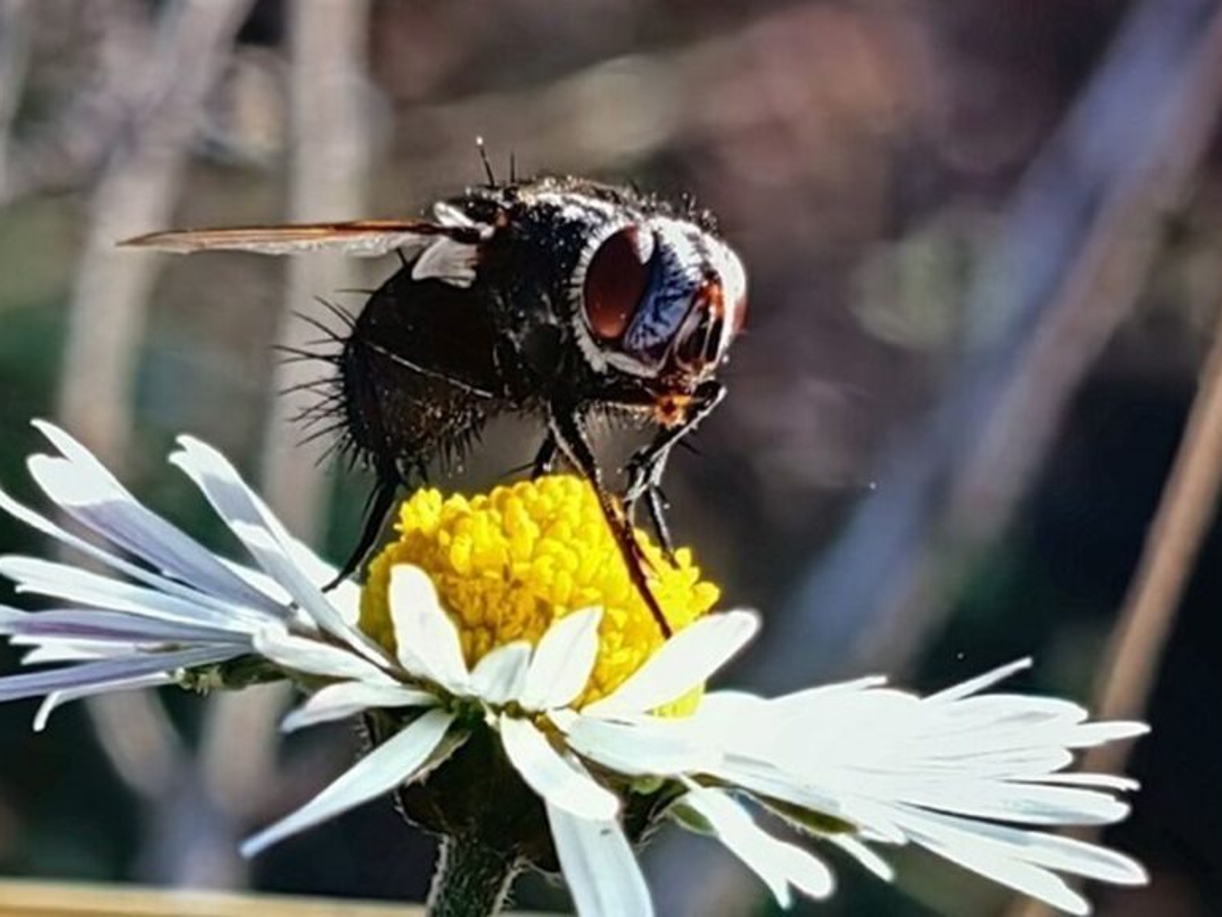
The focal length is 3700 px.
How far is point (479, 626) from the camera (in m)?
0.073
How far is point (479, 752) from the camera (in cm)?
6.7
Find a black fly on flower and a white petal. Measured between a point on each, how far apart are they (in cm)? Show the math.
Black fly on flower: pixel (525, 335), depth ≈ 7.7 cm
White petal: pixel (37, 682), depth ≈ 6.7 cm
Difference in the image plane ≈ 1.1 cm
Depth difference = 7.7 - 6.7 = 1.0 cm
Total distance = √(difference in the image plane² + depth difference²) = √(1.1² + 1.0²) = 1.5 cm
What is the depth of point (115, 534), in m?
0.075
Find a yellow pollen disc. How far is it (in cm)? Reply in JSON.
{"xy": [535, 573], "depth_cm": 7.4}
